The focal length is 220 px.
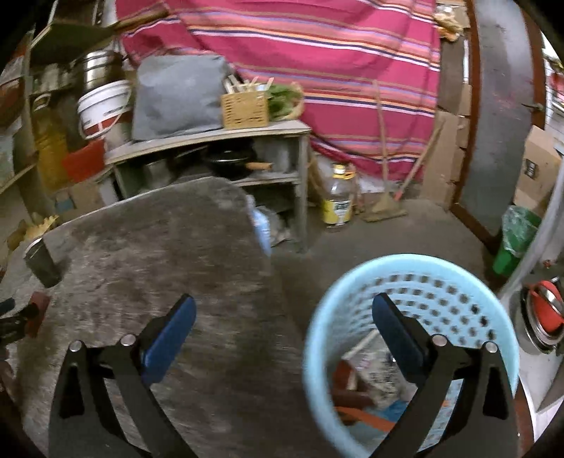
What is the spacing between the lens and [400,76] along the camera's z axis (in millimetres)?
896

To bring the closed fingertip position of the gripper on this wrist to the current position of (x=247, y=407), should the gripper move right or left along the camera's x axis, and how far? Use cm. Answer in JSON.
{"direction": "left", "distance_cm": 2.6}

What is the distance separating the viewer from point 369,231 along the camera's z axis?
43.14 inches

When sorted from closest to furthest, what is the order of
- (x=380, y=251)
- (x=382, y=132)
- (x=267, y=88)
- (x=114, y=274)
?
(x=114, y=274), (x=267, y=88), (x=380, y=251), (x=382, y=132)

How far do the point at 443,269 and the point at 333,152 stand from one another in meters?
1.06

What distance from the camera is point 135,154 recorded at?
0.61 m

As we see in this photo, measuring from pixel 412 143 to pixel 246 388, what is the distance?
1519mm

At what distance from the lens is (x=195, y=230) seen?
0.973 ft

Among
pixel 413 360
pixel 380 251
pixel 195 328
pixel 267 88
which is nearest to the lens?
pixel 413 360

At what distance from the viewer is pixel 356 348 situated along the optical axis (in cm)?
26.5

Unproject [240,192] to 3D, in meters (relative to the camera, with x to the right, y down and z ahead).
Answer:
(-0.091, -0.085, 0.461)

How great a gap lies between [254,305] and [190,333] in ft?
0.22

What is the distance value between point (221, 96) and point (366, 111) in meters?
0.80

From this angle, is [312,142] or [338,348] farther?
[312,142]

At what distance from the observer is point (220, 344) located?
162 mm

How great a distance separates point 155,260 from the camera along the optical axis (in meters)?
0.25

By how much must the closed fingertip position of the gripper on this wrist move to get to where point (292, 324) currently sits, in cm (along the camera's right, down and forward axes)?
(0.8, 5.1, 6.2)

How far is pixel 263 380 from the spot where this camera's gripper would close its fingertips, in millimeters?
78

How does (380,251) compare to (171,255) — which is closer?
(171,255)

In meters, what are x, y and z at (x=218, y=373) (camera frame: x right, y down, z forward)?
(-0.051, 0.113, 0.140)

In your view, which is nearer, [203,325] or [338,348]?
[203,325]

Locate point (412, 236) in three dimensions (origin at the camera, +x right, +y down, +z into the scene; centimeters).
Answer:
(72.3, 3.1, 105.9)

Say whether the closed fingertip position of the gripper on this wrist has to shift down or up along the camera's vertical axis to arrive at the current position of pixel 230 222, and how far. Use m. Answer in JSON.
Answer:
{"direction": "up", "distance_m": 0.050}

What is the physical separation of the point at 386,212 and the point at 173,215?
1.18 metres

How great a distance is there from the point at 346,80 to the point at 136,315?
1.25 metres

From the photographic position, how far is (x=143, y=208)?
365 millimetres

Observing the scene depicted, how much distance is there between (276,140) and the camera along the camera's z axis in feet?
2.50
